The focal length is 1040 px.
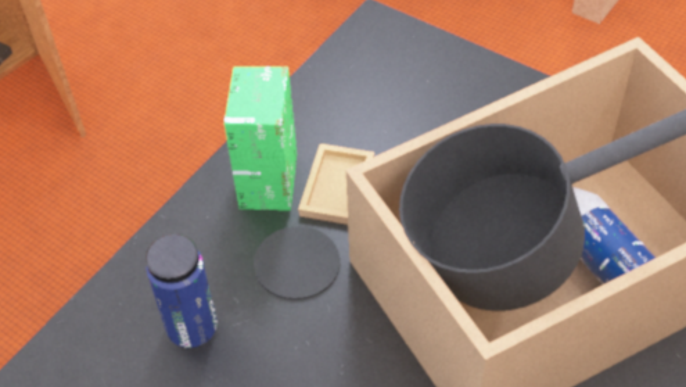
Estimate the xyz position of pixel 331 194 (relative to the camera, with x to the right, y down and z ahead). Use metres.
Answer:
(-0.014, 0.002, 1.294)

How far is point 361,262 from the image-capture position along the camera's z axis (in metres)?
1.197

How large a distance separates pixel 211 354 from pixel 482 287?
32.8cm

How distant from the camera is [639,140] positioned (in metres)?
0.994

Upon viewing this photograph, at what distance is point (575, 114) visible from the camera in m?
1.235

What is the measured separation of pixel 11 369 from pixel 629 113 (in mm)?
784

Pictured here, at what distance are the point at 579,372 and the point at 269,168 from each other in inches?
16.30

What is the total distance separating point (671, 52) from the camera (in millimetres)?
2747

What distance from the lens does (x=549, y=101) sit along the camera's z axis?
1.186m

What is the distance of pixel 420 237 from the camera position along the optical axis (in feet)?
3.632

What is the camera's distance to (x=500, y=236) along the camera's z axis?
111.4 centimetres

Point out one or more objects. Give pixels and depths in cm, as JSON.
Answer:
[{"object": "coaster", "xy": [297, 262], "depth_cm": 123.1}, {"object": "tray", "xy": [330, 183], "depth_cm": 130.5}, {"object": "jar", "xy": [180, 290], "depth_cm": 107.0}]

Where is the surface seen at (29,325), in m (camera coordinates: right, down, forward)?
(-0.707, 0.298, 2.290)

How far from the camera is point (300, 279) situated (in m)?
1.217
